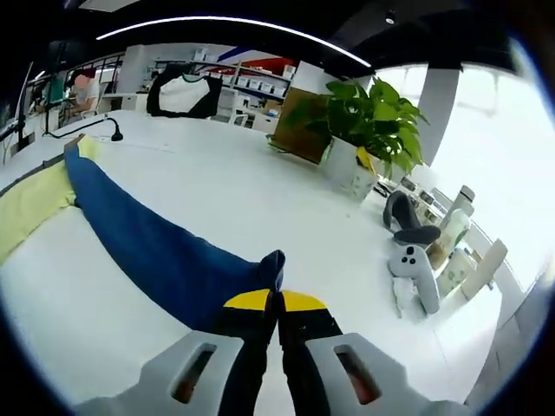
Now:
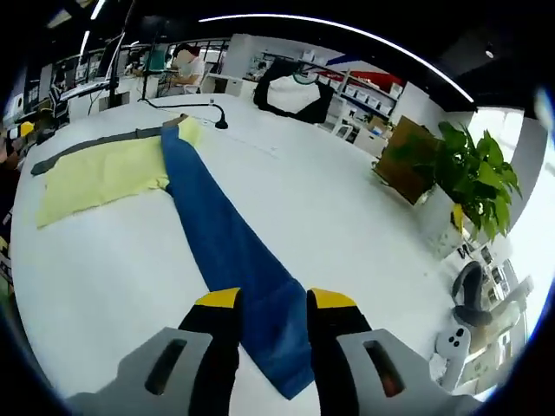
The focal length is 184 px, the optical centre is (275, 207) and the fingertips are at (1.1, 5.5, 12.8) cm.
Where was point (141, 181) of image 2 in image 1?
[53, 204]
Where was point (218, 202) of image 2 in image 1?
[123, 203]
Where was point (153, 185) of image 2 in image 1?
[64, 204]
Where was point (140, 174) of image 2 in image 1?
[51, 198]
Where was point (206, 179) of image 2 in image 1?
[110, 186]
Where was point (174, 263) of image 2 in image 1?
[96, 269]
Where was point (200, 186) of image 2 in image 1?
[105, 193]
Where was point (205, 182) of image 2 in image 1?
[109, 188]
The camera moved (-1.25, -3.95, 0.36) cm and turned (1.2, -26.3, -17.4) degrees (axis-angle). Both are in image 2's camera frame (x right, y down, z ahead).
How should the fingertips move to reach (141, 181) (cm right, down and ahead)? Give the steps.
In image 1: (53, 204)
Lens distortion: too large to triangulate
Depth: about 21.2 cm
Right of the camera: about -19.4 cm
Down from the camera: about -3.7 cm
From the fingertips = (right, down, depth) - fingertips = (-19.4, -3.7, 21.2) - (1.1, 5.5, 12.8) = (-20.5, -9.2, 8.4) cm
Between the fingers? no
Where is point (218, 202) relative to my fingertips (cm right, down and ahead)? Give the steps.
In image 1: (123, 203)
Lens distortion: too large to triangulate
Depth: about 23.3 cm
Right of the camera: about -7.6 cm
Down from the camera: about -0.7 cm
From the fingertips = (right, down, depth) - fingertips = (-7.6, -0.7, 23.3) - (1.1, 5.5, 12.8) = (-8.7, -6.2, 10.5) cm
Between the fingers? no
